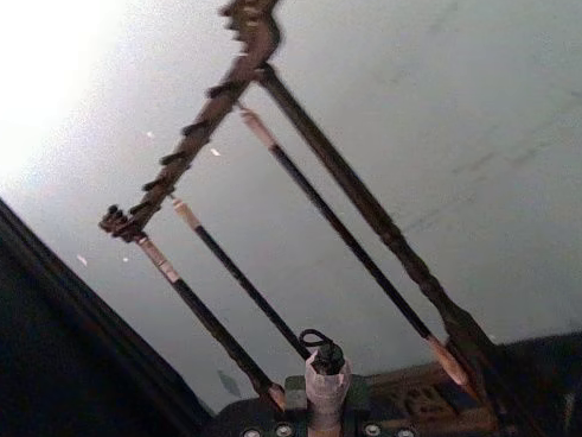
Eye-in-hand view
Tell me whether the surface at <558, 43> is closer to the camera than the surface at <294, 397>.
No
How far do you reckon the surface at <436, 65> is from the surface at <294, 397>?
distance from the surface at <436, 65> to the surface at <294, 397> is roughly 30.3 centimetres
For the surface at <436, 65> and the tan handle at pixel <327, 435>, whose distance to the camera is larger?
Of the surface at <436, 65> and the tan handle at pixel <327, 435>, the one sitting further away is the surface at <436, 65>.
